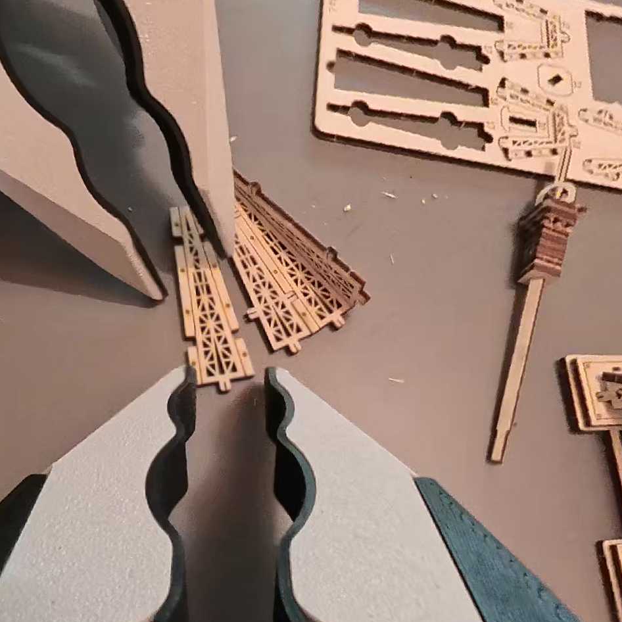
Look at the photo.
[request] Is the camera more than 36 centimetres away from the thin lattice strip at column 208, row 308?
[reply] Nope.
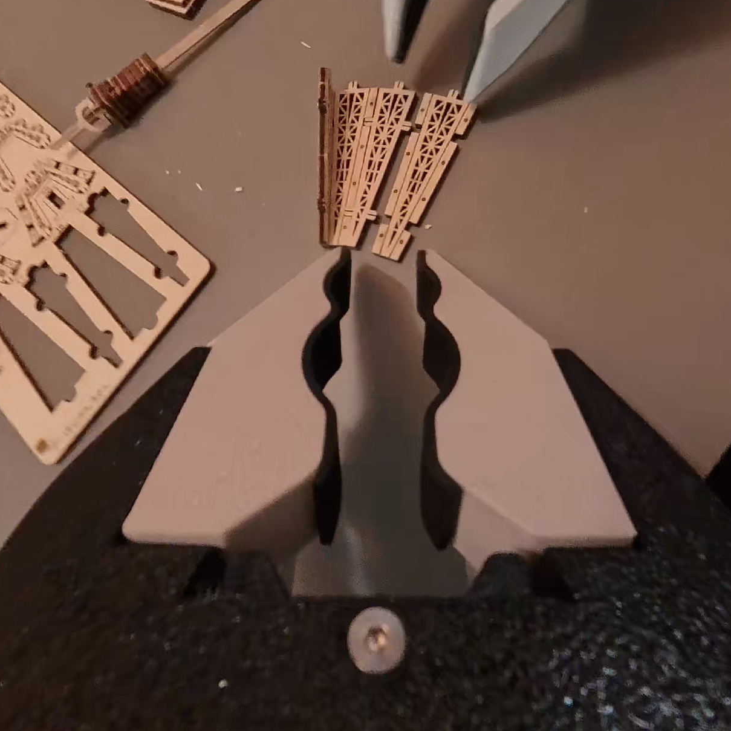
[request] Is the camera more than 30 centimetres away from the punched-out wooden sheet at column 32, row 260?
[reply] Nope.
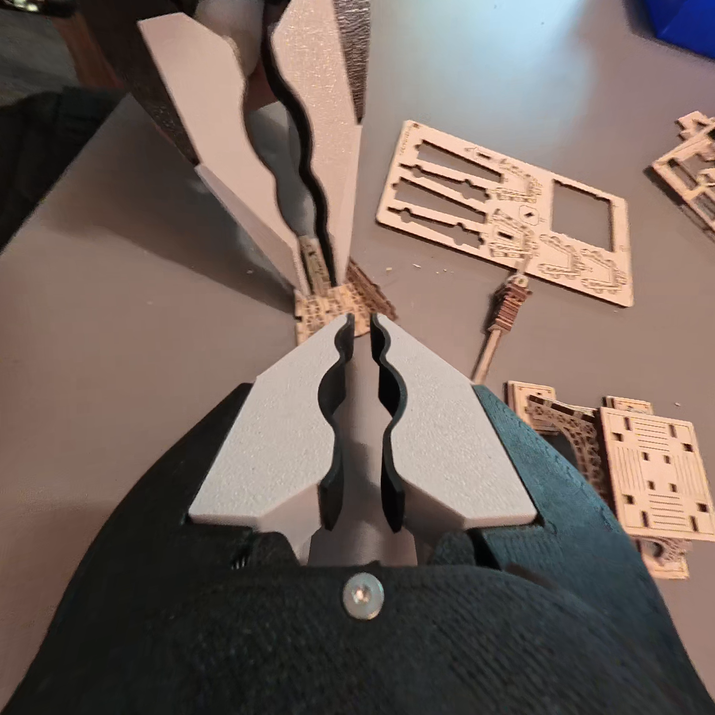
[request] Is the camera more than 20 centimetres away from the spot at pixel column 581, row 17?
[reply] Yep.
